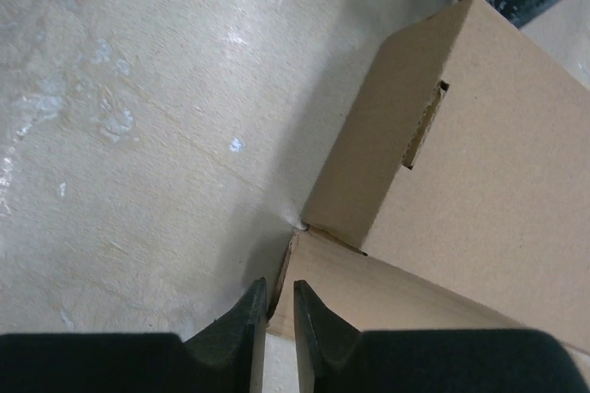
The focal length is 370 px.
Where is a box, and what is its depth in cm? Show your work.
Location: (479, 183)
Edge pixels: (468, 298), (568, 75)
Apparent span = √((568 - 468)² + (298 - 75)²) = 244 px
Physical span ≈ 9.2 cm
Depth = focal length · physical span / apparent span = 370 · 9.2 / 244 = 14.0 cm
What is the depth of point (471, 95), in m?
0.12
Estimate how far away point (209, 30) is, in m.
0.14
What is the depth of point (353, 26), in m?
0.16
